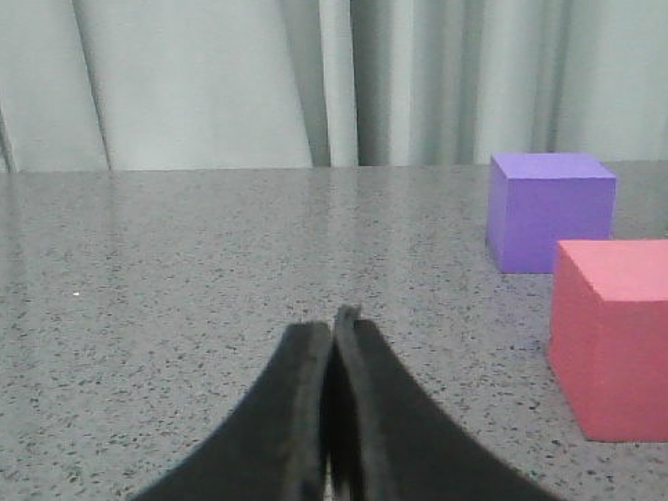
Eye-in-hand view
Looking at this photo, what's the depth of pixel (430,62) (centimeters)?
63.8 cm
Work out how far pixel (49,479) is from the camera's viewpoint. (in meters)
0.251 m
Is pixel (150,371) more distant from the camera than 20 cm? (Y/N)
Y
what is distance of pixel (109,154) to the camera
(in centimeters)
65.9 cm
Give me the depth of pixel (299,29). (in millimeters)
628 mm
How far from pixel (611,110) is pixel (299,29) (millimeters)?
306 mm
